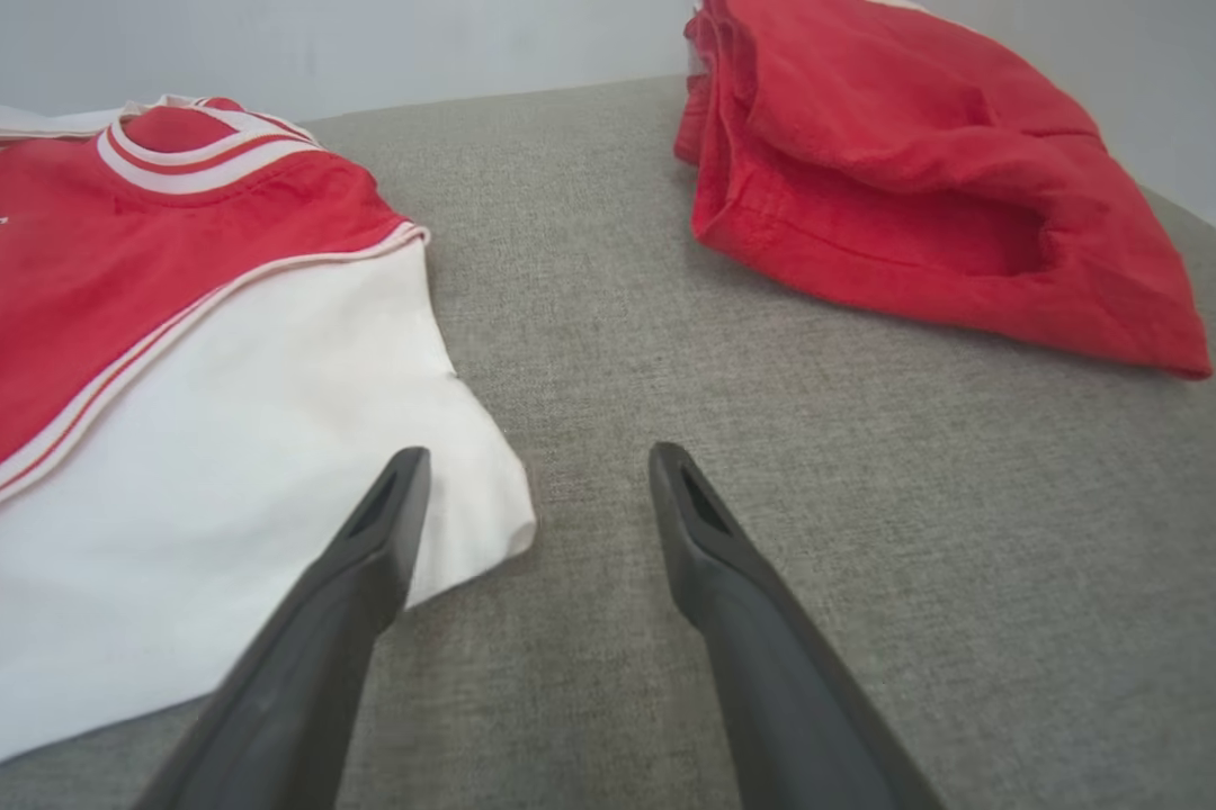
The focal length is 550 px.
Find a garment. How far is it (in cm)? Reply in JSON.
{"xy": [915, 187], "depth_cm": 14.4}
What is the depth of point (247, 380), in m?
0.138
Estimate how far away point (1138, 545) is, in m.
0.117
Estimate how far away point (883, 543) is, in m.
0.118
